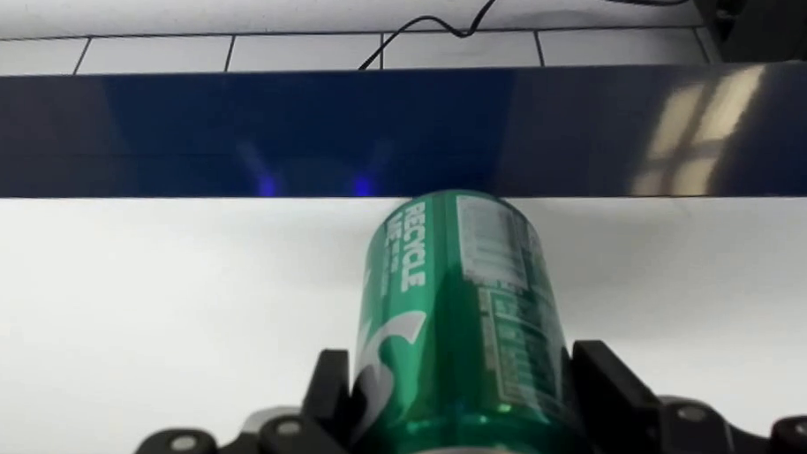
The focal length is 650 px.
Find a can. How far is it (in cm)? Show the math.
Pixel: (454, 264)
Edge pixels: (359, 395), (565, 344)
Span in the image = sqrt((565 - 359)^2 + (395 - 344)^2) = 212 px
True span ≈ 5.3 cm
Depth = focal length * true span / span in the image = 650 * 5.3 / 212 = 16.2 cm
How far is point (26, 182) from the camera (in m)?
0.233
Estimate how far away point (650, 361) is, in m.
0.288
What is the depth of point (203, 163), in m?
0.234
